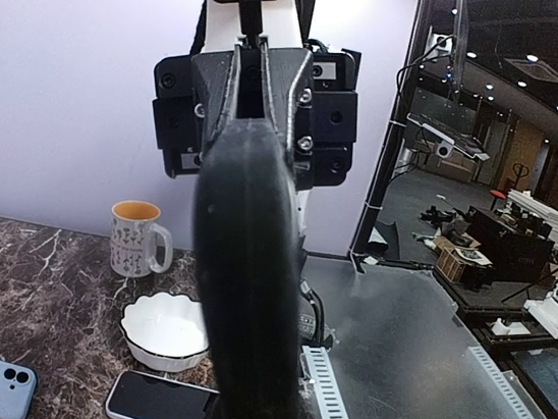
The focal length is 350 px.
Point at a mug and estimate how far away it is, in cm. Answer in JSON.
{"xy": [136, 238], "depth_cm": 56.9}
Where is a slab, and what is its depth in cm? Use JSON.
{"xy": [163, 404], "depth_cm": 36.6}
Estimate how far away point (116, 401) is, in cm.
35.1
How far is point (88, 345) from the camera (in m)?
0.434
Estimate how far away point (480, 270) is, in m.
2.621
